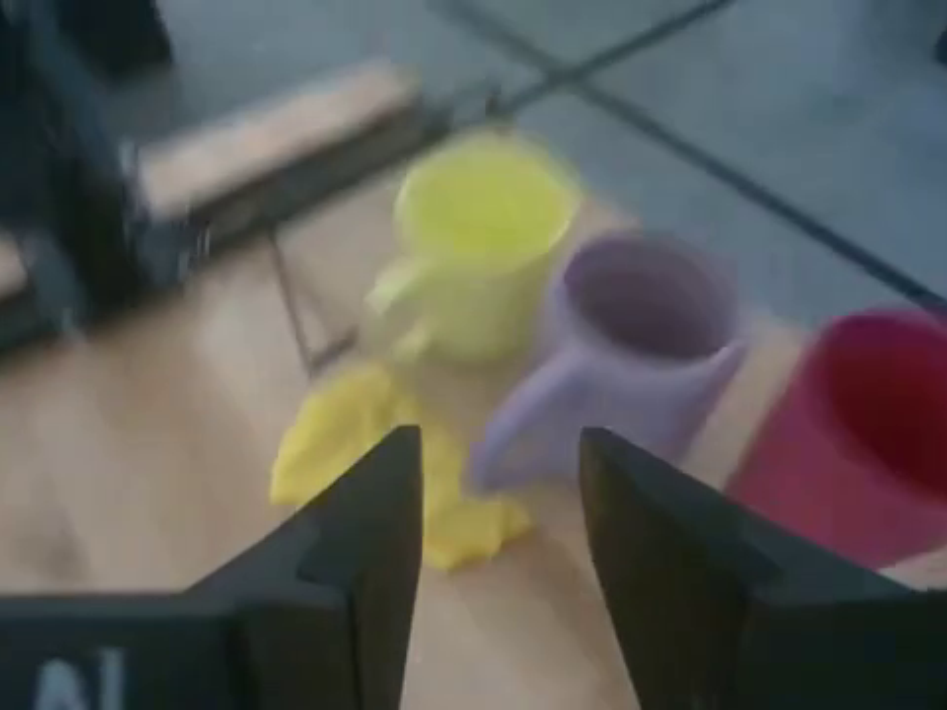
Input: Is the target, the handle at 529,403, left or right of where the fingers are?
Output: Going by the photo, right.
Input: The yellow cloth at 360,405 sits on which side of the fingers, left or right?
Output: From what I can see, left.
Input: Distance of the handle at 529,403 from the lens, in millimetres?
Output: It's about 248 mm away.
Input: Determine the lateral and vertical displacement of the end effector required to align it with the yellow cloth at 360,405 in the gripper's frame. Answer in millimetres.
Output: Move the gripper 84 mm left and 149 mm down.
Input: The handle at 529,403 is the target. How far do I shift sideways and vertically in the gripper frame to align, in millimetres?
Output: Aligning the claw with the handle at 529,403 in the tool frame takes 17 mm right and 48 mm down.
